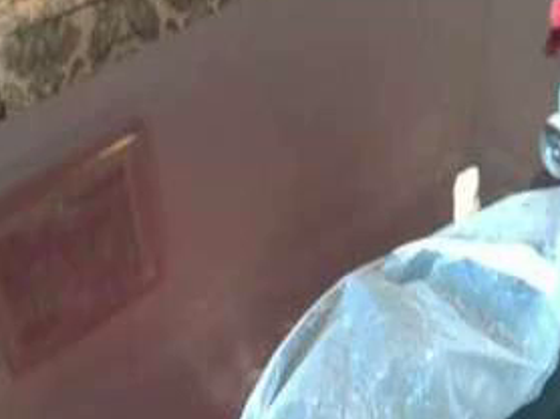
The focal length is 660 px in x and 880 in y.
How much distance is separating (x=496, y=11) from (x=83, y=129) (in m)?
0.638

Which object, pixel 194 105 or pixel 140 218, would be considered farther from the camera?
pixel 194 105

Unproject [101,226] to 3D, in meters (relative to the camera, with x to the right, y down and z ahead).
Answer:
(-0.217, 0.015, 0.777)

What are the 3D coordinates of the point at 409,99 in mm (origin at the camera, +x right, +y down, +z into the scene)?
(168, -107, 922)

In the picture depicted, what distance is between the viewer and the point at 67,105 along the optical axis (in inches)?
38.35

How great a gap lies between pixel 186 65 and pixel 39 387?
0.529m

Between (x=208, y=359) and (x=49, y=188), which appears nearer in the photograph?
(x=208, y=359)

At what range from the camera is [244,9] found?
3.734ft

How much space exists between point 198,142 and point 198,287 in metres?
0.232

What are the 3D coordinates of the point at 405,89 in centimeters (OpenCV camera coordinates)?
(16.5, -11.9, 93.9)

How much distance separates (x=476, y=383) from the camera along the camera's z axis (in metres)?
0.247

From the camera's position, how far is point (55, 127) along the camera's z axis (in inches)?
37.14

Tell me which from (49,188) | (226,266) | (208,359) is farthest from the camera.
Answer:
(49,188)

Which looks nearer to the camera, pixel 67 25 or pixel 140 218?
pixel 140 218

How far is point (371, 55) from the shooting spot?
1.011 m

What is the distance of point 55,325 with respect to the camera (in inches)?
26.32

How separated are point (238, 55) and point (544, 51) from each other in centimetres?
43.4

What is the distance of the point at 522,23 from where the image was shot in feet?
3.418

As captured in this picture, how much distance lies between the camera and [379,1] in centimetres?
113.4

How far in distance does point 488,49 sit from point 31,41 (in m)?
0.835

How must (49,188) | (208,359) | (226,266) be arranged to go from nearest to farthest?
(208,359) → (226,266) → (49,188)

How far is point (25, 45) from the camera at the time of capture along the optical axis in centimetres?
127.5

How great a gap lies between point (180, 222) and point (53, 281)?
15.7cm
